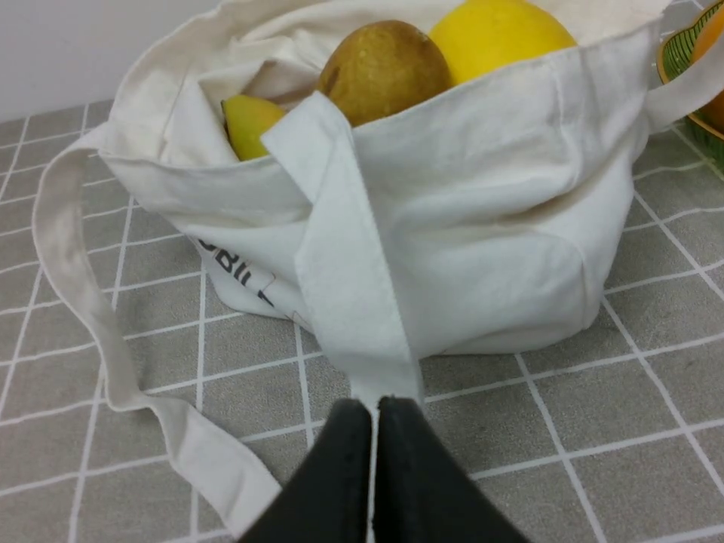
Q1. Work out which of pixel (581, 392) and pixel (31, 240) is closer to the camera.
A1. Pixel (581, 392).

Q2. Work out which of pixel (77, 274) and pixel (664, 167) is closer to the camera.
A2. Pixel (77, 274).

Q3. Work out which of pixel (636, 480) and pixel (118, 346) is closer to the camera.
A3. Pixel (636, 480).

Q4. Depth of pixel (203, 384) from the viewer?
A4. ~30.7 cm.

